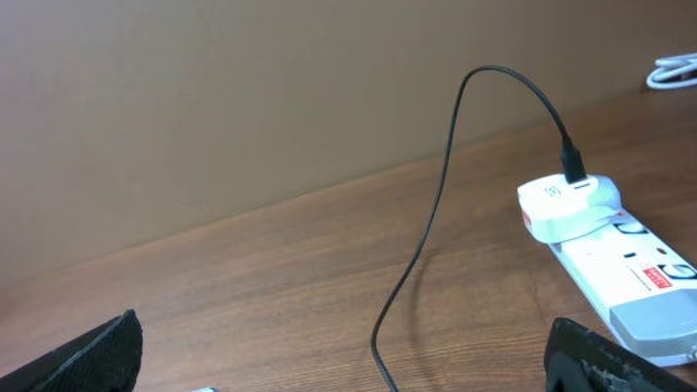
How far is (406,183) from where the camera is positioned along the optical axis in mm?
572

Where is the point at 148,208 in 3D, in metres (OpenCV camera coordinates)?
(-0.339, 0.021, 0.709)

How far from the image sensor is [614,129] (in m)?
0.495

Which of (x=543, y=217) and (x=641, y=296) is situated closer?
(x=641, y=296)

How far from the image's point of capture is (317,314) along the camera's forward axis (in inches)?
15.98

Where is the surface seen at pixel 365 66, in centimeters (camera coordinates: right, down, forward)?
(2.3, -17.6, 56.9)

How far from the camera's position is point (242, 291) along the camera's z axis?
19.36 inches

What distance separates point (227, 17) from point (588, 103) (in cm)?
50.2

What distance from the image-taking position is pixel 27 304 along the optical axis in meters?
0.694

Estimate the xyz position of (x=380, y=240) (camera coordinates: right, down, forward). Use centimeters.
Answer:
(3.6, 5.0, 47.7)

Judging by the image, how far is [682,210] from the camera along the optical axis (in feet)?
1.145

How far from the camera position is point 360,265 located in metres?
0.449

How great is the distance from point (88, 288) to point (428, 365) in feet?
1.920

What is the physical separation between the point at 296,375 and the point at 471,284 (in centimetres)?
16.6

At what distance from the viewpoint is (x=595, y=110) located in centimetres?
55.0

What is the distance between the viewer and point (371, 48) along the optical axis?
1.828 feet

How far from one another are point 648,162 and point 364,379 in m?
0.348

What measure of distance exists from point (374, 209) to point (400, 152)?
12.6 centimetres

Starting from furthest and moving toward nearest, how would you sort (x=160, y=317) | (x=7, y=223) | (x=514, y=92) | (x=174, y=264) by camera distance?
(x=7, y=223) > (x=174, y=264) > (x=514, y=92) > (x=160, y=317)

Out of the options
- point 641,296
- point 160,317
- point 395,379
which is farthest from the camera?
point 160,317

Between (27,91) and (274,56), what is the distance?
0.390 m

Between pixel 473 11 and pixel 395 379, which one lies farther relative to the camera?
pixel 473 11

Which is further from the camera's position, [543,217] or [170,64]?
[170,64]
